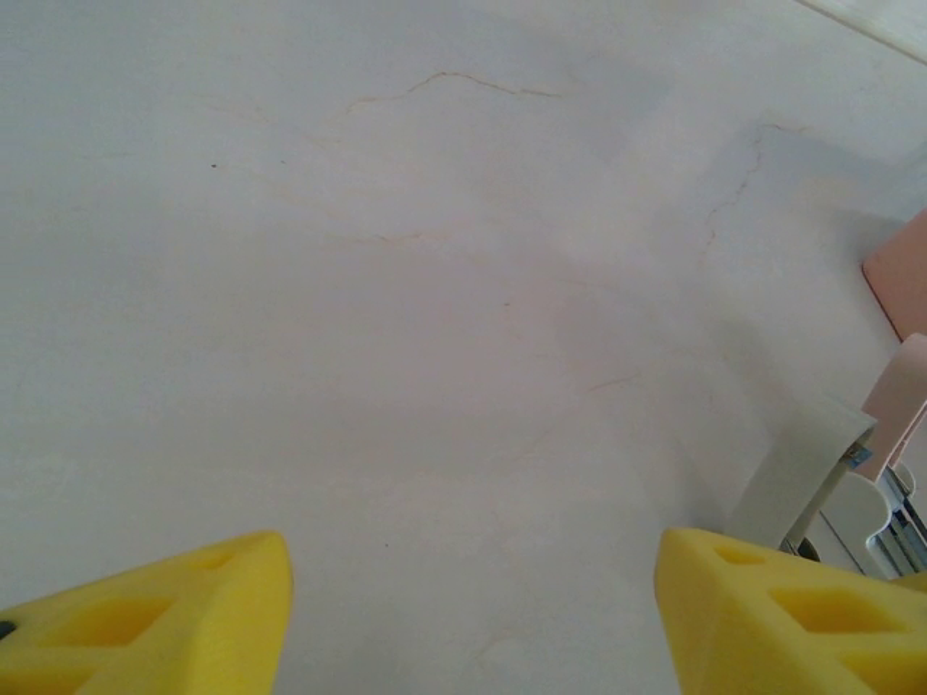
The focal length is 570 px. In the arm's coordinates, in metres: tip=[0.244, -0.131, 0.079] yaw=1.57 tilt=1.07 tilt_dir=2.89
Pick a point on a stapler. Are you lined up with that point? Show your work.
Stapler: pixel (811, 471)
Where the gripper would land, going straight down: (365, 611)
Offset right in the picture ≈ 0.110 m
Offset up in the picture ≈ 0.034 m
Picture right, in the arm's axes = (cos(yaw), sin(yaw)) = (cos(1.57), sin(1.57)) = (0.001, 1.000)
Picture up, in the arm's axes = (-sin(yaw), cos(yaw)) = (-1.000, 0.001)
Move = offset right · picture right + offset up · picture up = 0.110 · (0.001, 1.000) + 0.034 · (-1.000, 0.001) = (-0.034, 0.110) m
New position = tip + move = (0.244, -0.131) + (-0.034, 0.110) = (0.210, -0.021) m
Length of the move = √((-0.034)² + 0.110²) = 0.115 m
Lined up (within 0.02 m)? 0.115 ≥ 0.02, so no
